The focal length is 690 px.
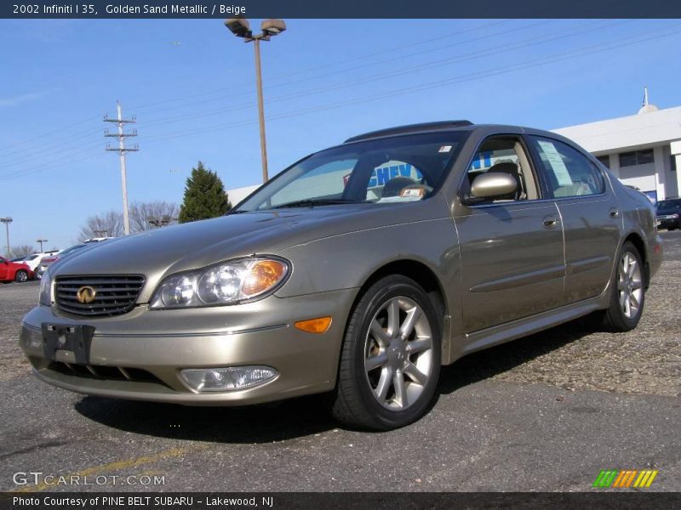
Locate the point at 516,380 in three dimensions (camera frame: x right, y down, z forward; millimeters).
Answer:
(1060, 757, 4133)

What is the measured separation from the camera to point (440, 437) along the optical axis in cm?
315

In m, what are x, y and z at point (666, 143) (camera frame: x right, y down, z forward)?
(19.09, -6.56, 40.19)

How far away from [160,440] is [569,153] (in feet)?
12.1

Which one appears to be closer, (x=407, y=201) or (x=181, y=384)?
(x=181, y=384)

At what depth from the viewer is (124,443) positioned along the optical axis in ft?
10.6

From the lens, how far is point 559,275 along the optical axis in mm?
4469

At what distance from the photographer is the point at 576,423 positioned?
3285 mm

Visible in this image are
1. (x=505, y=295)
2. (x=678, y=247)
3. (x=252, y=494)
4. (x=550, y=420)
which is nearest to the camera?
(x=252, y=494)

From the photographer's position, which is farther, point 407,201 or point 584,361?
point 584,361

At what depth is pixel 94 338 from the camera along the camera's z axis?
301 centimetres

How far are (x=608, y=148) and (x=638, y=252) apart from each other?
3866 cm

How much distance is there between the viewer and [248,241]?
3070mm

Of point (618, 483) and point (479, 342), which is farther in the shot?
point (479, 342)

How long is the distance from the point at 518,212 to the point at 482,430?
153 centimetres

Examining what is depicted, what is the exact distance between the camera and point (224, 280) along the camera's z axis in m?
2.92

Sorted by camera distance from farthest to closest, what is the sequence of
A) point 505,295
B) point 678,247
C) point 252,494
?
point 678,247 > point 505,295 > point 252,494

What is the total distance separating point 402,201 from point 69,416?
7.14 feet

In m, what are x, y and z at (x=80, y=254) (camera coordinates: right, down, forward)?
(-1.37, 0.00, 3.60)

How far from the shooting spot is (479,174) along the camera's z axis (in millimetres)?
4039

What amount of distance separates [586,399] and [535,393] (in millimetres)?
276

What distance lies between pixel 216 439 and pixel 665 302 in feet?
17.1

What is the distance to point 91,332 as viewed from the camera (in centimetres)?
302
